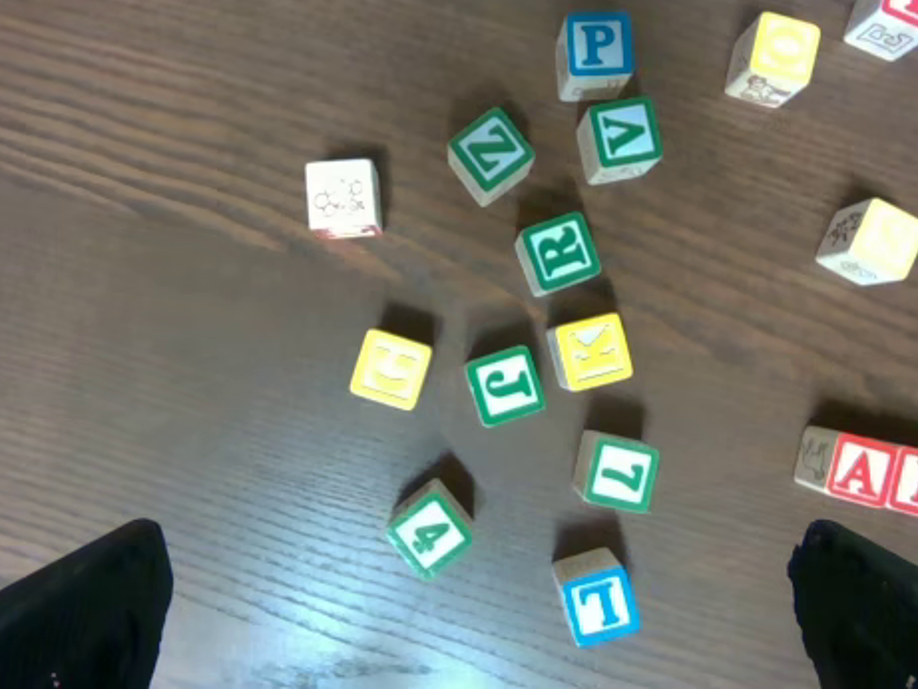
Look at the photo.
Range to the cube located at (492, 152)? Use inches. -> 11.6 inches
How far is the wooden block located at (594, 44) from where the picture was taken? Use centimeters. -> 29.6 centimeters
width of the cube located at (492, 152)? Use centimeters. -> 3.4 centimeters
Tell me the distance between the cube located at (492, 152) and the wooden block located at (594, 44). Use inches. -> 2.7 inches
